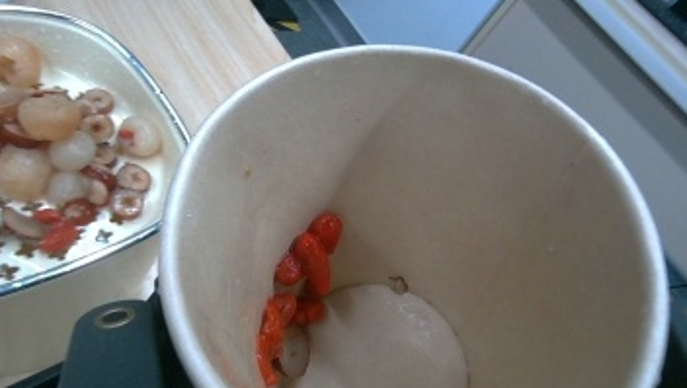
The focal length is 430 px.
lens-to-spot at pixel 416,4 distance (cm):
155
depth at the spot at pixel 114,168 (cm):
21
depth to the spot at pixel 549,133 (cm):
9
